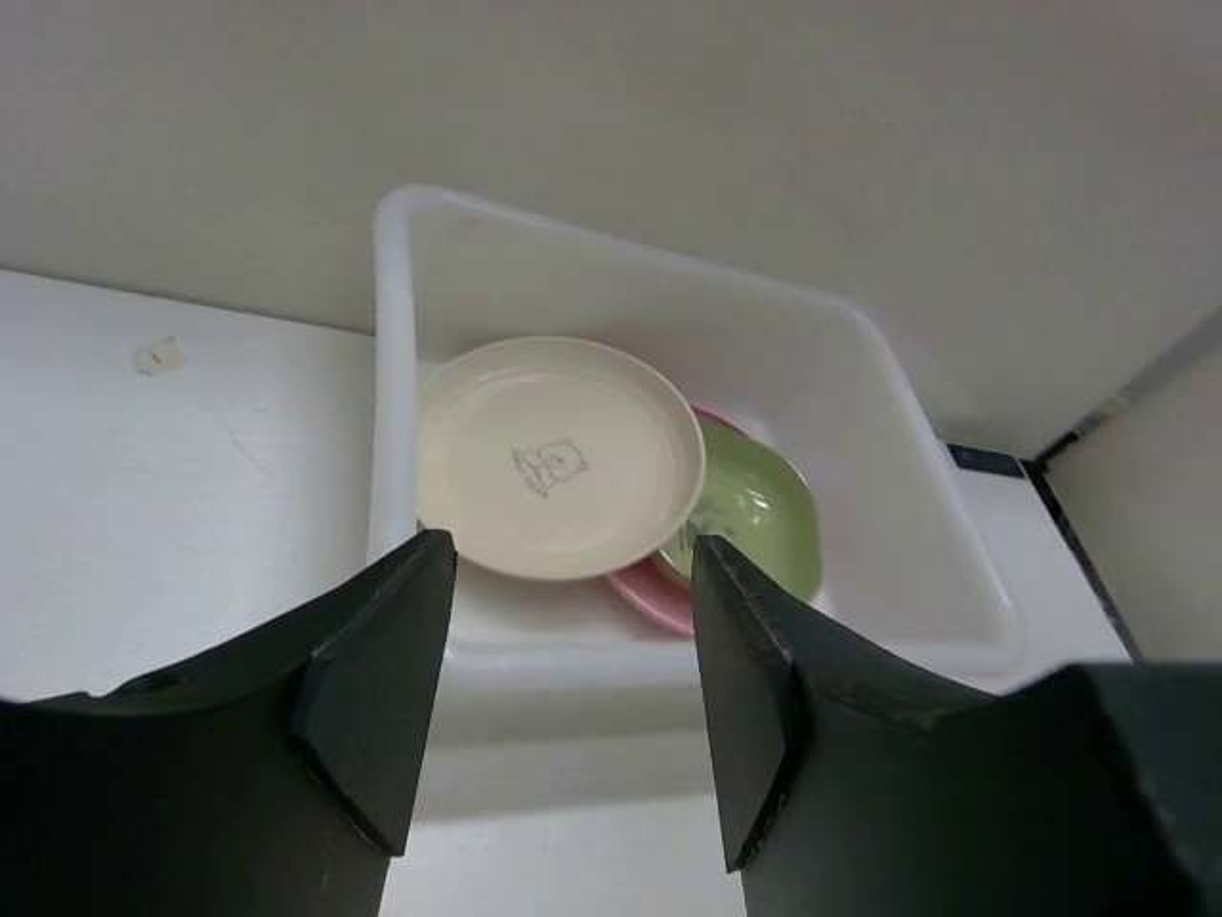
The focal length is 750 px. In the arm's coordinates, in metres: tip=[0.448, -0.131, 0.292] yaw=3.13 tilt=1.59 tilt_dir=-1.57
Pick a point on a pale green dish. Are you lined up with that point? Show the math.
Pale green dish: at (757, 501)
Where the gripper would land, going straight down: (329, 856)
Offset right in the image ≈ 0.247 m
Offset up in the image ≈ 0.262 m
Image right, in the arm's axes = (cos(yaw), sin(yaw)) = (cos(3.13), sin(3.13)) = (-1.000, 0.012)
Image up, in the arm's axes = (-sin(yaw), cos(yaw)) = (-0.012, -1.000)
Move = offset right * image right + offset up * image up = 0.247 * (-1.000, 0.012) + 0.262 * (-0.012, -1.000) = (-0.250, -0.259) m
New position = tip + move = (0.448, -0.131) + (-0.250, -0.259) = (0.198, -0.390) m
Length of the move = sqrt((-0.250)^2 + (-0.259)^2) = 0.360 m
Lined up (within 0.02 m)? 0.360 >= 0.02, so no
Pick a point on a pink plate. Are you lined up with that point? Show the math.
Pink plate: at (642, 583)
Where the gripper would land, going straight down: (329, 856)
Offset right in the image ≈ 0.150 m
Offset up in the image ≈ 0.168 m
Image right, in the arm's axes = (cos(yaw), sin(yaw)) = (cos(3.13), sin(3.13)) = (-1.000, 0.012)
Image up, in the arm's axes = (-sin(yaw), cos(yaw)) = (-0.012, -1.000)
Move = offset right * image right + offset up * image up = 0.150 * (-1.000, 0.012) + 0.168 * (-0.012, -1.000) = (-0.152, -0.166) m
New position = tip + move = (0.448, -0.131) + (-0.152, -0.166) = (0.296, -0.297) m
Length of the move = sqrt((-0.152)^2 + (-0.166)^2) = 0.225 m
Lined up (within 0.02 m)? 0.225 >= 0.02, so no
